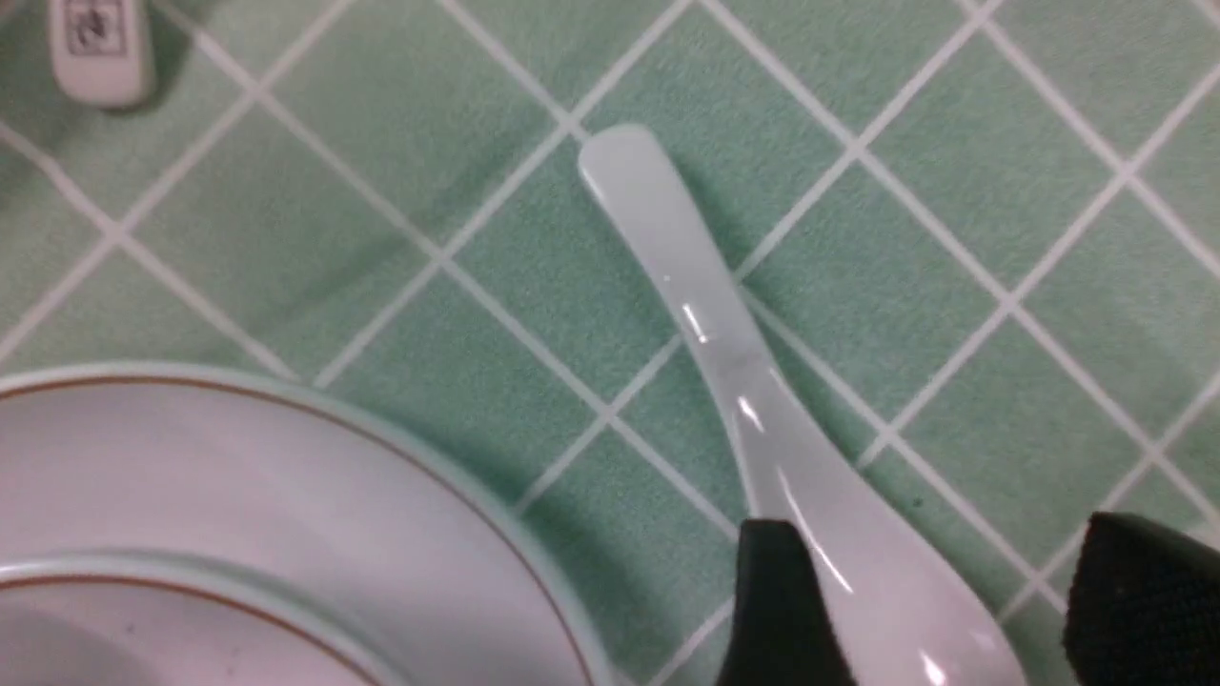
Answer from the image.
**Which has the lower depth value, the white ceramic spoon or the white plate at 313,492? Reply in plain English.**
That would be the white plate.

